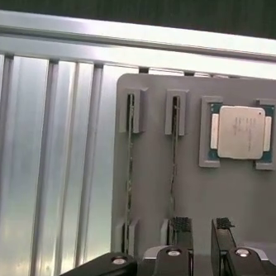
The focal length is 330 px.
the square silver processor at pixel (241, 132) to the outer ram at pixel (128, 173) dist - 10.1 centimeters
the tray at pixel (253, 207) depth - 27.1 centimeters
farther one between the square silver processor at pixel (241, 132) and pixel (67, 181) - pixel (67, 181)
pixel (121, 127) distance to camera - 26.1 centimeters
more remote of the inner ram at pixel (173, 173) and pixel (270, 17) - pixel (270, 17)
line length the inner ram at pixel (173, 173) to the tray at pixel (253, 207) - 7.5 centimeters
